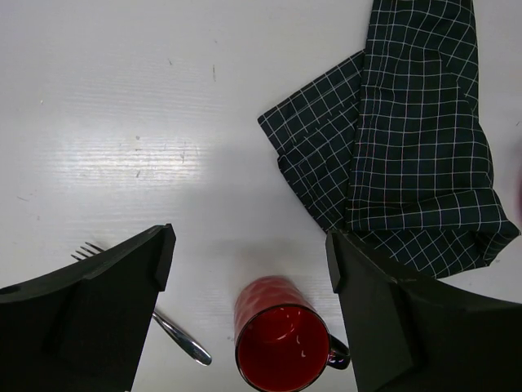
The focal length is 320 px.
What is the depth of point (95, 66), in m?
0.321
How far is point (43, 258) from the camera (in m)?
0.330
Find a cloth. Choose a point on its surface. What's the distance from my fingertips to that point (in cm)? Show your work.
Where the fingertips would meet: at (247, 234), depth ≈ 14.9 cm
Cloth: at (379, 142), depth ≈ 36.2 cm
Forward = object depth − fingertip depth = 36.2 − 14.9 = 21.3 cm
Right of the fingertips ≈ 14.1 cm
Down from the fingertips ≈ -8.1 cm
Total distance = √(forward² + right² + down²) = √(21.3² + 14.1² + (-8.1)²) = 26.8 cm
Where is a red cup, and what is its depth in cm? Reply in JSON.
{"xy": [285, 346], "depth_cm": 34.9}
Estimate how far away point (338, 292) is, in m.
0.137
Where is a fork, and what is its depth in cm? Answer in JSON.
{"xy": [180, 336], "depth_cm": 35.8}
